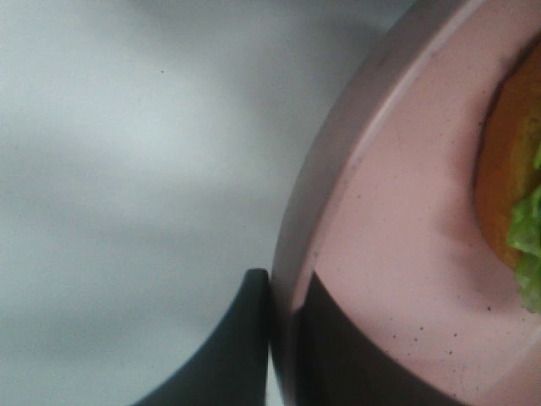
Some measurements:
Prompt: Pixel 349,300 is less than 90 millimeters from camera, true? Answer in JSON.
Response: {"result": false}

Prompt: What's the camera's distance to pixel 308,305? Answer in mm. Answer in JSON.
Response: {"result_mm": 93}

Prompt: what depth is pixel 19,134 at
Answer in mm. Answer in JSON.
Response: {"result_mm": 171}

